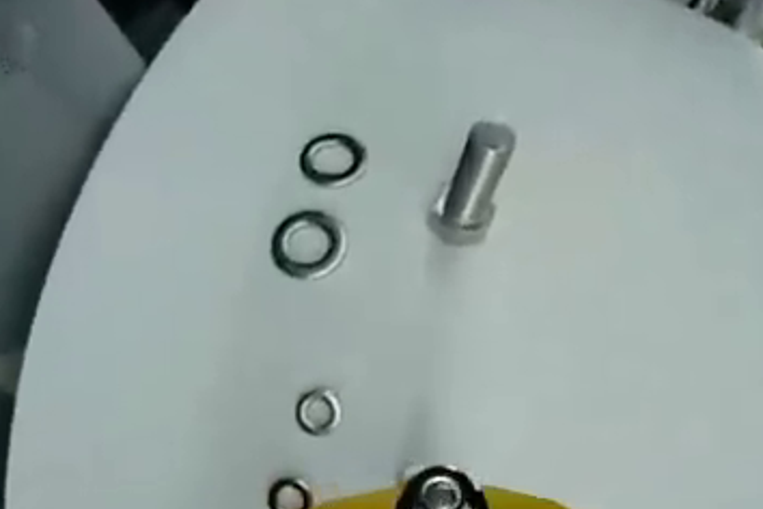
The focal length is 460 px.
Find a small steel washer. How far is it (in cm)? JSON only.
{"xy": [324, 141], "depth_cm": 23.6}
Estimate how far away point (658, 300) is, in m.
0.23
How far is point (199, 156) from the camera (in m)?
0.22
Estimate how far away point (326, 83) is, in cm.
25.6
